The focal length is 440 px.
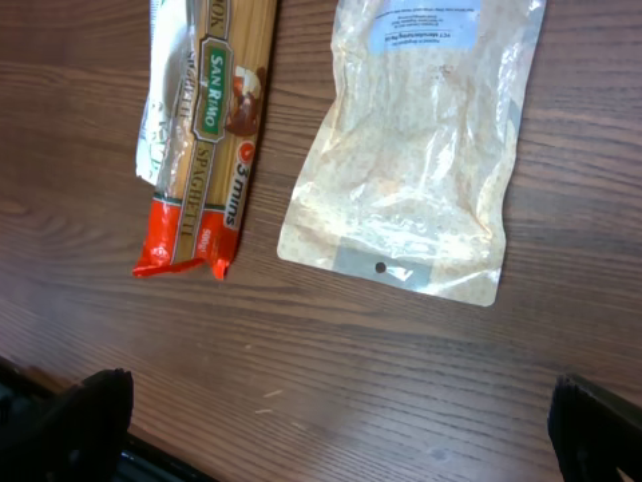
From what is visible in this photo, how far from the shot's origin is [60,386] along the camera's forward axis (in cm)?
51.0

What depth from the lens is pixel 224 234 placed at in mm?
365

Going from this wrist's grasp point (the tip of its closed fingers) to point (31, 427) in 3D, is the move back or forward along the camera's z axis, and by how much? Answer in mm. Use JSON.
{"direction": "back", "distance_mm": 26}

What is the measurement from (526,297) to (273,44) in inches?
11.10

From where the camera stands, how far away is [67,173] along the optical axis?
483 mm

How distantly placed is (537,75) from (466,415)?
24.3 centimetres

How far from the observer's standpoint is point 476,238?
28.7 centimetres

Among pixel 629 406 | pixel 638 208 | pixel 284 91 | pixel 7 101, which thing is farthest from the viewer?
pixel 7 101

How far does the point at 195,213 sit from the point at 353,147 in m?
0.133

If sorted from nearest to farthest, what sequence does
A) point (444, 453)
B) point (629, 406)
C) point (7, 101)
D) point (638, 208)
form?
point (629, 406) < point (638, 208) < point (444, 453) < point (7, 101)

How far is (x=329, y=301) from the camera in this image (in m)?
0.356

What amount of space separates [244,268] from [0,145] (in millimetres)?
374

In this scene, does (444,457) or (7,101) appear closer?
(444,457)

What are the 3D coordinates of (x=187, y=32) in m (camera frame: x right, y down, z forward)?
(-0.098, -0.154, 0.322)

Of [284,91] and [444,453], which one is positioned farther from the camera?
[284,91]

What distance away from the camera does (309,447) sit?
37.2 cm

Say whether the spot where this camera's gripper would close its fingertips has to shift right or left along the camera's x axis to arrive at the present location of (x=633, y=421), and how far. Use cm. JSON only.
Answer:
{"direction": "right", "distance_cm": 4.7}

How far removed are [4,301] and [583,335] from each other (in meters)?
0.625

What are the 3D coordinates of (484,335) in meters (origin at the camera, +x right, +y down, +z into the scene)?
(0.117, 0.067, 0.305)

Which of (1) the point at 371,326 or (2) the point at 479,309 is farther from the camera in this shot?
(1) the point at 371,326

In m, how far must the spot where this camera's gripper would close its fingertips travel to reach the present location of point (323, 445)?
0.305

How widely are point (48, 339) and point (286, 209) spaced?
35.3 cm

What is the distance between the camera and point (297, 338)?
0.371m

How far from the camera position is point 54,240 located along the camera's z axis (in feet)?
1.636

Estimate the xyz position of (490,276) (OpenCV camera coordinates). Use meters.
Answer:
(0.114, 0.024, 0.288)

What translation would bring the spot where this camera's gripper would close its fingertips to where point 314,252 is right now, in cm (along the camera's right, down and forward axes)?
(-0.7, -2.6, 22.0)

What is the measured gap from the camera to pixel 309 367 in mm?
367
